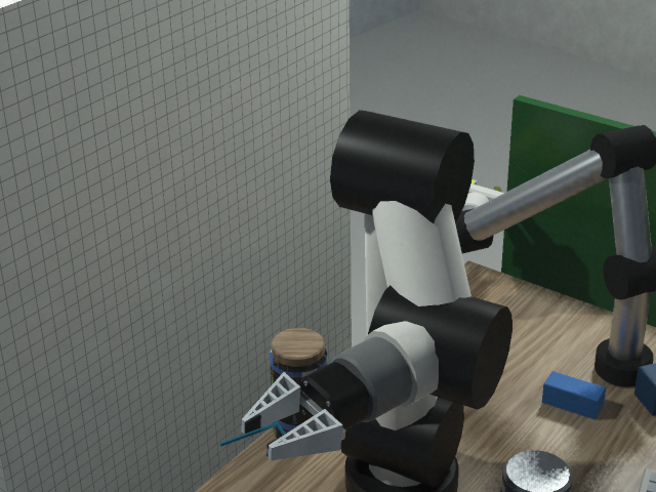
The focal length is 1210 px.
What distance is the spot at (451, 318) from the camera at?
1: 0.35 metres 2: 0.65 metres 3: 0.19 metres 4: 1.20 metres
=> 4
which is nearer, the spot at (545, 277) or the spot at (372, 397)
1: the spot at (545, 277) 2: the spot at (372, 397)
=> 2
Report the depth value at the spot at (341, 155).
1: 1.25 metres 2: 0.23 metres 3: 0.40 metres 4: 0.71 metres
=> 1
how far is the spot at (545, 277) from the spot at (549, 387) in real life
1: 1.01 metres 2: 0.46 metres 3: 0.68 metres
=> 2
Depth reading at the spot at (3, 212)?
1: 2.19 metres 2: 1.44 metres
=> 2
